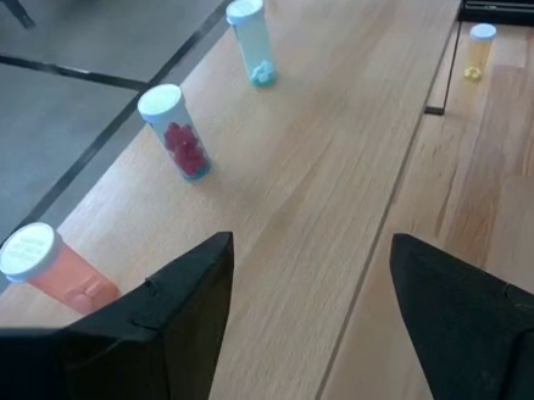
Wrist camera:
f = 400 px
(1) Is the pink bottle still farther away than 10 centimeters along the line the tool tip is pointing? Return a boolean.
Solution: False
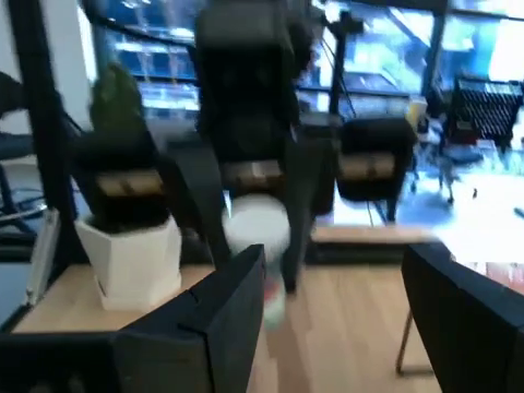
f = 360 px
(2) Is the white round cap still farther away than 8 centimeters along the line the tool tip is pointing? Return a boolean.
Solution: False
